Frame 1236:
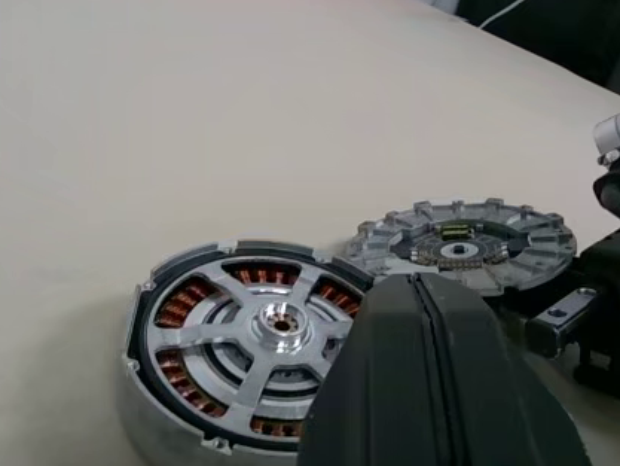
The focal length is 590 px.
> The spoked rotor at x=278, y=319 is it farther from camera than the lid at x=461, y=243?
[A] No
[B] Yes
[A] No
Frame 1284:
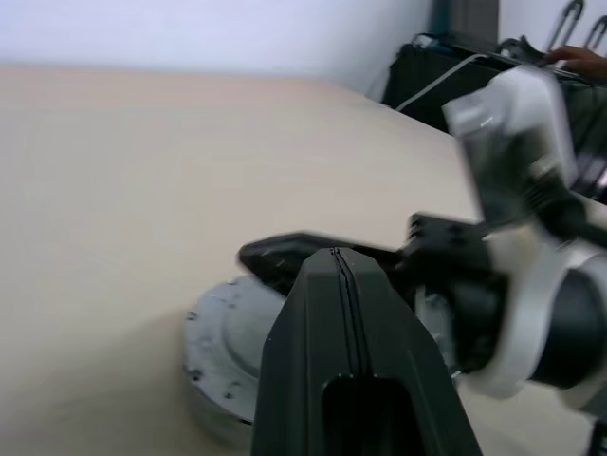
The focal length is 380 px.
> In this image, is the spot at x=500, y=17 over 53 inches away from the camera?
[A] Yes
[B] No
[B] No
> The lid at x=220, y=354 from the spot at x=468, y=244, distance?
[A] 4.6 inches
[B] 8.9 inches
[A] 4.6 inches
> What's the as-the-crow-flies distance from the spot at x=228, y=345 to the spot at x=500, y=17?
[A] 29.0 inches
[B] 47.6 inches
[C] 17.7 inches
[B] 47.6 inches
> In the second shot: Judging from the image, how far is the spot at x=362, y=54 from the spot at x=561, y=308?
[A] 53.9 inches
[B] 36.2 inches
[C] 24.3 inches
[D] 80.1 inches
[B] 36.2 inches
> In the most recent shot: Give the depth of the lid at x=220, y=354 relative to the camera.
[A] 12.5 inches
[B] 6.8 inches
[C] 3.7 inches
[B] 6.8 inches
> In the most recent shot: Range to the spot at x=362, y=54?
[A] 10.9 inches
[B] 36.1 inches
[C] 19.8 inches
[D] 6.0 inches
[B] 36.1 inches
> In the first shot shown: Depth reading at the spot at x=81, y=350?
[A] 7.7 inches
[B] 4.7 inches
[A] 7.7 inches
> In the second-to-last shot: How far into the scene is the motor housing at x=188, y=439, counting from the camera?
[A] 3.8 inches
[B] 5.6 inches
[B] 5.6 inches
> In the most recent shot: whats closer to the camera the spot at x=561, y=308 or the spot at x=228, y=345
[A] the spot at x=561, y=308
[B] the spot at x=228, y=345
[A] the spot at x=561, y=308
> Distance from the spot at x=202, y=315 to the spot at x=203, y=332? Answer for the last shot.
0.4 inches.
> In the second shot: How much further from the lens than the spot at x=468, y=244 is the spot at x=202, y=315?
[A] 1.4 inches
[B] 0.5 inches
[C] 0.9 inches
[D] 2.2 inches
[D] 2.2 inches
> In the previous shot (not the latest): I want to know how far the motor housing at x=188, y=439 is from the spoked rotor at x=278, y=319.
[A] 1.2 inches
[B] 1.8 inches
[B] 1.8 inches
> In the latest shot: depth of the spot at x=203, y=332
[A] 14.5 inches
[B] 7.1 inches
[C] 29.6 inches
[B] 7.1 inches
